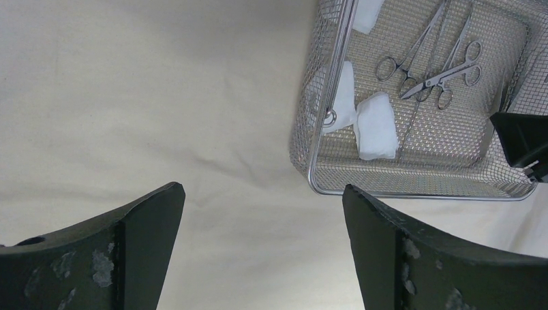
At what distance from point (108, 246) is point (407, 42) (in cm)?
35.6

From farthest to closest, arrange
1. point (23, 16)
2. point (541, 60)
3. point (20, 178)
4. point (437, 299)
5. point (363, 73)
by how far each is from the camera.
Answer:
point (541, 60) → point (363, 73) → point (20, 178) → point (23, 16) → point (437, 299)

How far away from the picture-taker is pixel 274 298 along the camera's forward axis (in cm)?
40.4

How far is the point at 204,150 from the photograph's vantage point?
302 mm

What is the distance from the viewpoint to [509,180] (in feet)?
1.37

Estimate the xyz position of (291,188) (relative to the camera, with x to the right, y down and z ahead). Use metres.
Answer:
(0.021, 0.040, 0.351)

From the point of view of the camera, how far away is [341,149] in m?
0.35

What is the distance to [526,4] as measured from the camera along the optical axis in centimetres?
36.9

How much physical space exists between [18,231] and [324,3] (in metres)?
0.36

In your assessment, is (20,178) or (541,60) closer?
(20,178)

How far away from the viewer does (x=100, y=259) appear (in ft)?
0.26

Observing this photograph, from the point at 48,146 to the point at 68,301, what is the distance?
0.24 m

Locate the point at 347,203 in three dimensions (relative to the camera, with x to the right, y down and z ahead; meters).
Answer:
(0.035, 0.023, 0.140)

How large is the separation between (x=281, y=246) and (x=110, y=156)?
0.23 meters

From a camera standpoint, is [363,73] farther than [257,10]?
Yes

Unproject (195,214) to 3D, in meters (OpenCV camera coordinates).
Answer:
(-0.086, 0.065, 0.323)

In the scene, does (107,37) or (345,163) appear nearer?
(107,37)

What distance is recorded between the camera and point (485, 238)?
0.52m

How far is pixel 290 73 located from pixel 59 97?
0.21m

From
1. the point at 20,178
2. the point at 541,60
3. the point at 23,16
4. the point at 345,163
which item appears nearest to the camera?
the point at 23,16

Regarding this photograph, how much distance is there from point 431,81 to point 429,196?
14.0 centimetres

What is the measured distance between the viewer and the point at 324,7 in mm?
274

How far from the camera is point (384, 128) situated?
1.131 feet
